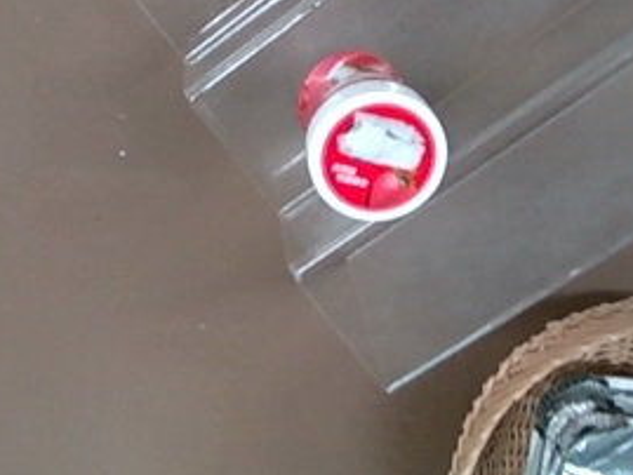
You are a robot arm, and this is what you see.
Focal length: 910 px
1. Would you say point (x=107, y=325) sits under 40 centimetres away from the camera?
no
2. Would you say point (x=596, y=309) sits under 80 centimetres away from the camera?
yes
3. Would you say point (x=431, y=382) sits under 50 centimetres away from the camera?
no
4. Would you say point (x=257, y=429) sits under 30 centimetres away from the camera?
no
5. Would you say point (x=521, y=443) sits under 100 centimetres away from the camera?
yes
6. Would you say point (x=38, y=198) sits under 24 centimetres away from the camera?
no
